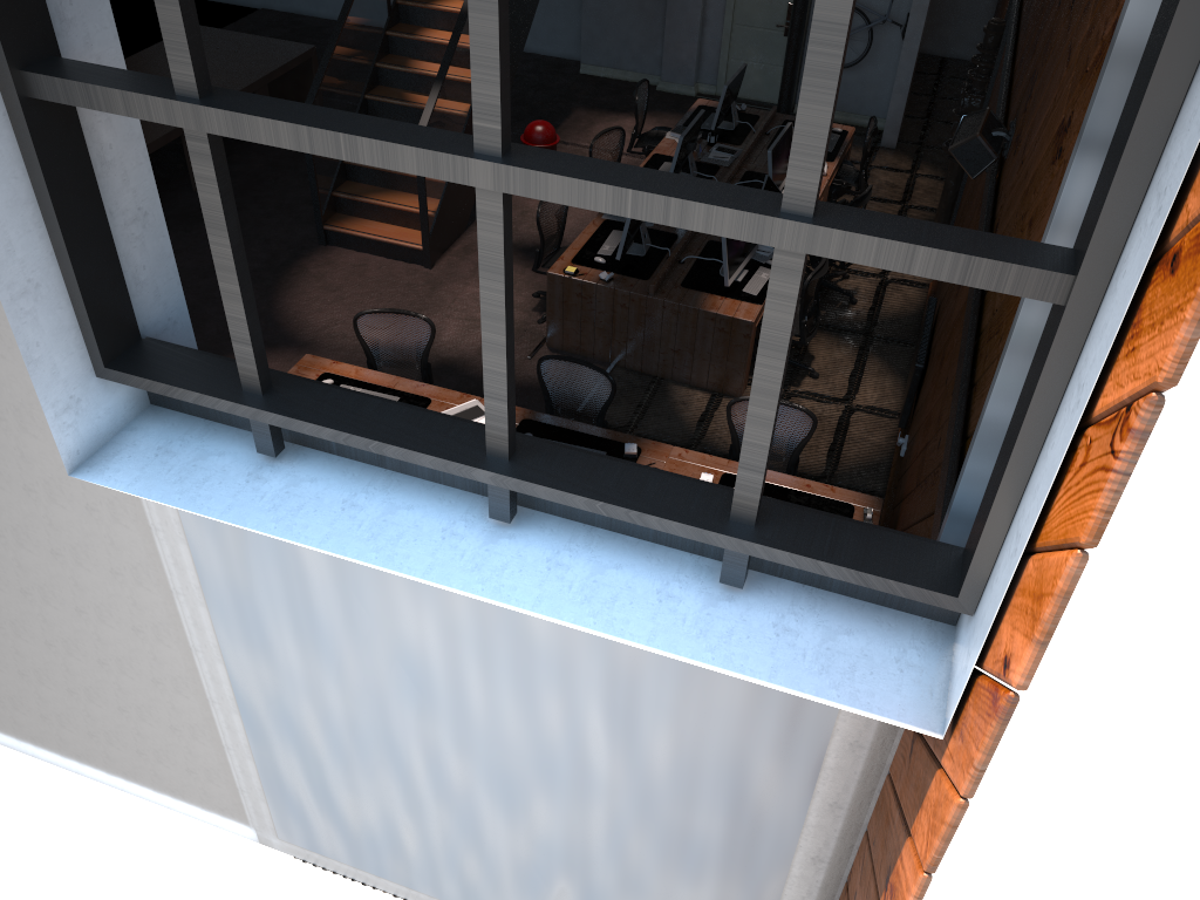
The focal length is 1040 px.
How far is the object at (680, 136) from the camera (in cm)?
1058.4
